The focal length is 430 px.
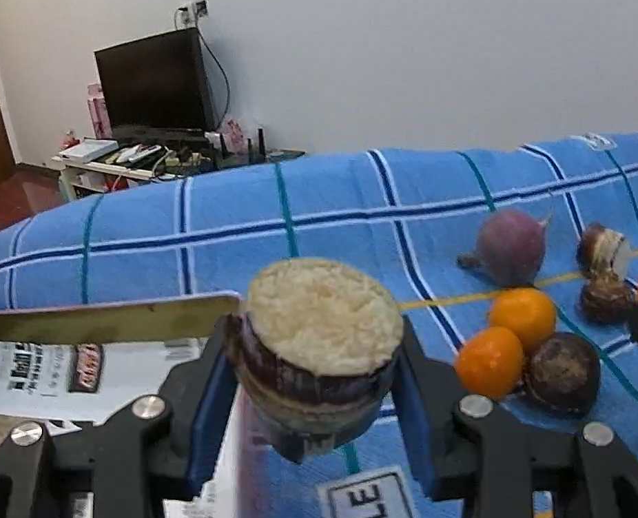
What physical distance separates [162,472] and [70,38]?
288.2 cm

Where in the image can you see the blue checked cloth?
(255, 231)

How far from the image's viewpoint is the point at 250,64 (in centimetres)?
150.9

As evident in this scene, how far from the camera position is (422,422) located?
0.264ft

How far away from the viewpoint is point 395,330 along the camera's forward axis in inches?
3.70

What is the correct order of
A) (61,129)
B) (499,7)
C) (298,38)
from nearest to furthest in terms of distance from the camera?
(499,7)
(298,38)
(61,129)

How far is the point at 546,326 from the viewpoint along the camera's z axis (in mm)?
207

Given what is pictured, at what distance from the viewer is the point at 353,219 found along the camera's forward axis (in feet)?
1.001

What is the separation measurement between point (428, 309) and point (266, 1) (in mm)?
1470

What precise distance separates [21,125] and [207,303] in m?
4.038

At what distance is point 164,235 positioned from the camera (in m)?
0.296

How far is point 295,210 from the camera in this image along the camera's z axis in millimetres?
306

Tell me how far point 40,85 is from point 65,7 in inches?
32.49

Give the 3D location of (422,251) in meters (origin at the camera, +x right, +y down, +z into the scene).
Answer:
(0.075, -0.005, 0.300)

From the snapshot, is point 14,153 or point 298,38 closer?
point 298,38

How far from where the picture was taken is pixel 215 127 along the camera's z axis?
171.4 cm

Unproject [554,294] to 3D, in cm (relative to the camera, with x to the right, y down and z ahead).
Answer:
(16.3, 2.8, 26.0)

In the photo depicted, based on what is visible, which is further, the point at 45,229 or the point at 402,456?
the point at 45,229
